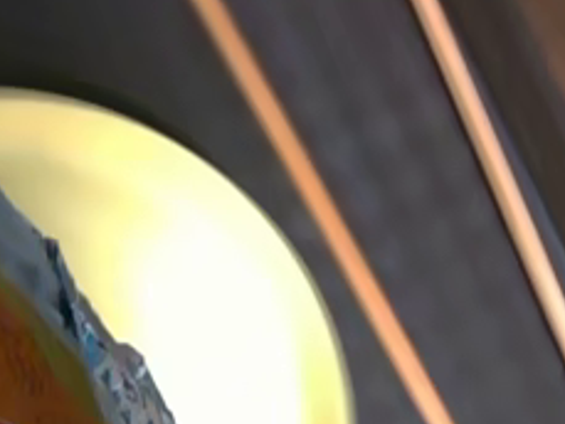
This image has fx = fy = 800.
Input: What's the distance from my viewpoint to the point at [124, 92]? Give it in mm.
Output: About 239 millimetres.
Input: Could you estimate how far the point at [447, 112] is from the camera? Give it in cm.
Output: Close to 27.1 centimetres.
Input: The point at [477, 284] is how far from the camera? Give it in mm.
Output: It's 265 millimetres away.
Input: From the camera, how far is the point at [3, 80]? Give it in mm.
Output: It's roughly 228 millimetres from the lens.
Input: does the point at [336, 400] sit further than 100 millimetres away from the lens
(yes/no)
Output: yes
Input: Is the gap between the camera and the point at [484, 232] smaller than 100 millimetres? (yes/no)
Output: no
